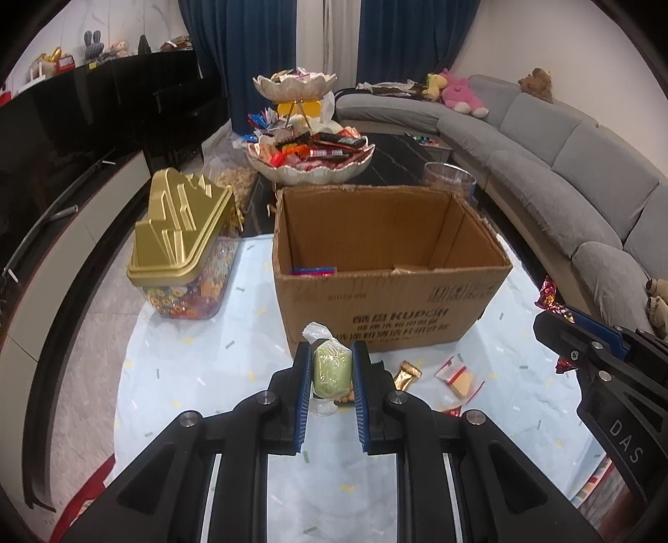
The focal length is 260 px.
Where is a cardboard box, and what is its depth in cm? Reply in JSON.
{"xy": [411, 293], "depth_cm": 21.9}
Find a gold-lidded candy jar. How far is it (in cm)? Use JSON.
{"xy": [186, 240], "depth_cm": 28.0}
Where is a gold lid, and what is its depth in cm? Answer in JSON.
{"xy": [188, 210], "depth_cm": 29.3}
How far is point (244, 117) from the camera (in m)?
2.022
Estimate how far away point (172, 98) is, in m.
1.108
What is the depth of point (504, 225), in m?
1.161
